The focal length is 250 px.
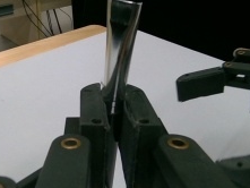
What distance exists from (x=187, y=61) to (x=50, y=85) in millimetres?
269

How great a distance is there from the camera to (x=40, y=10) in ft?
5.231

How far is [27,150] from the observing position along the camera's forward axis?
0.262 metres

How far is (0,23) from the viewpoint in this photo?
1.914m

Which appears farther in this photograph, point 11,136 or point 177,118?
point 177,118

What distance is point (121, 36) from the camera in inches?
3.29

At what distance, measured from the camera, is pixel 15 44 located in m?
1.852

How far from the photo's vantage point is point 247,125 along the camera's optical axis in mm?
354

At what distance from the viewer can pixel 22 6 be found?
4.800 ft

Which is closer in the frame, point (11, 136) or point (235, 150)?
point (11, 136)

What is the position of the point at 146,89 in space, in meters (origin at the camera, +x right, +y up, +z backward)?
(0.032, 0.008, -0.399)

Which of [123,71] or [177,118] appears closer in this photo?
[123,71]

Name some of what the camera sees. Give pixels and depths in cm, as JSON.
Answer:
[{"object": "makeup brush", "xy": [120, 40], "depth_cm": 8.4}]

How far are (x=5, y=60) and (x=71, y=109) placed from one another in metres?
0.226

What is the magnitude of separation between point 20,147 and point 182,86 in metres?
0.184

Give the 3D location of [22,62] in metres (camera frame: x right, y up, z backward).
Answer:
(-0.185, 0.056, -0.419)

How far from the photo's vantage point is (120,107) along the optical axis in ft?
0.317

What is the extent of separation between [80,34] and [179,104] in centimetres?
34.5
